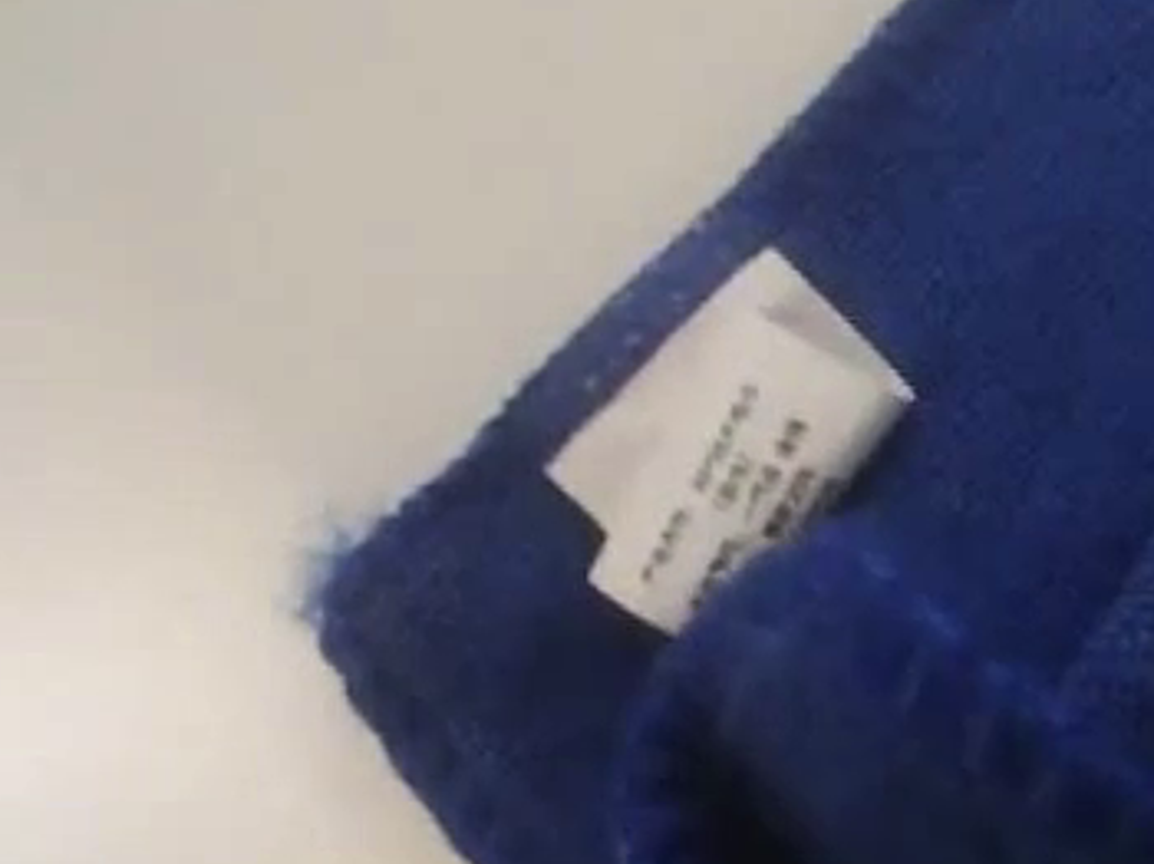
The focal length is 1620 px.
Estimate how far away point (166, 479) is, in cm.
15.5
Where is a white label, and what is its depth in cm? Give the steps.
Position in the image: (733, 450)
Opposite edges: (590, 578), (848, 320)
Span in pixels = √((848 − 590)² + (578 − 320)²) = 365 px
Actual span ≈ 3.0 cm
Depth = focal length × actual span / span in pixels = 1620 × 3.0 / 365 = 13.3 cm
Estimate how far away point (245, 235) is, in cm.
15.0
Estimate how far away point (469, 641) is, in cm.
13.9
